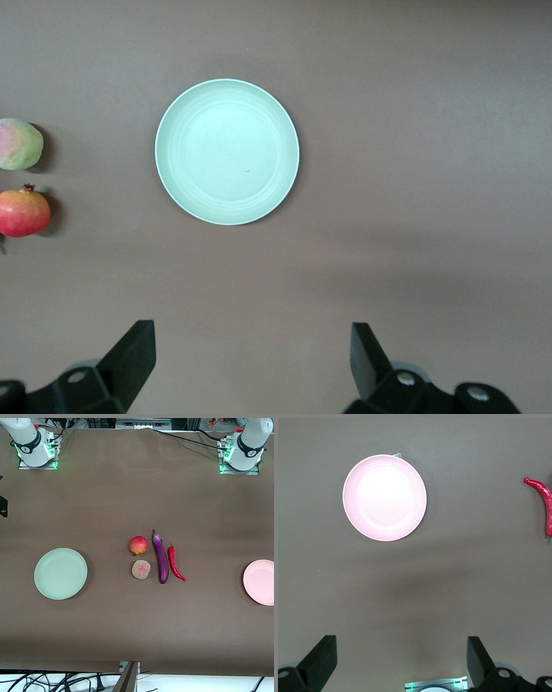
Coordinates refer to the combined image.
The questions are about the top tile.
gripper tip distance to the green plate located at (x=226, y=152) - 41.5 cm
